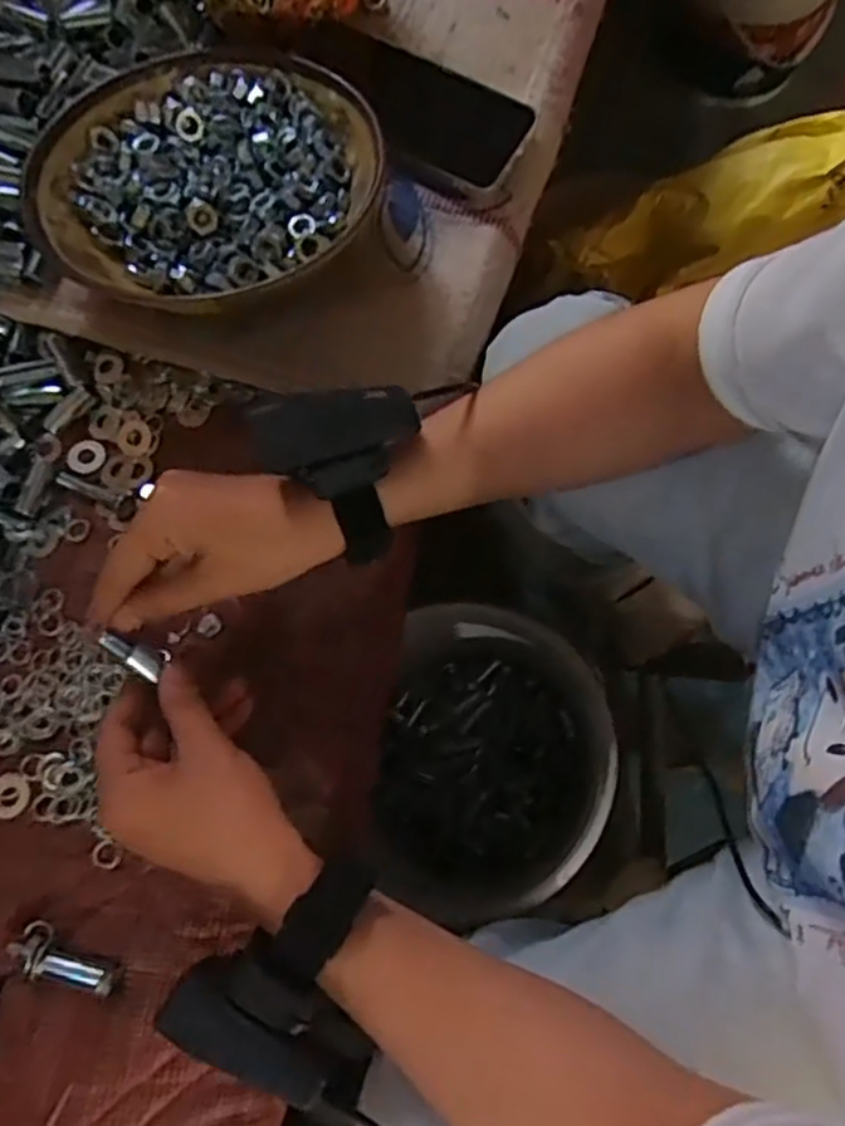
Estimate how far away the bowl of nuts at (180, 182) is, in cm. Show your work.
Opposite edges: (23, 177), (385, 177)
Real span ≈ 21.4 cm
Span in pixels = 385 - 23 = 362 px
Focal length ≈ 800 px
Distance from the camera = focal length * real span / span in pixels = 800 * 21.4 / 362 = 47.3 cm
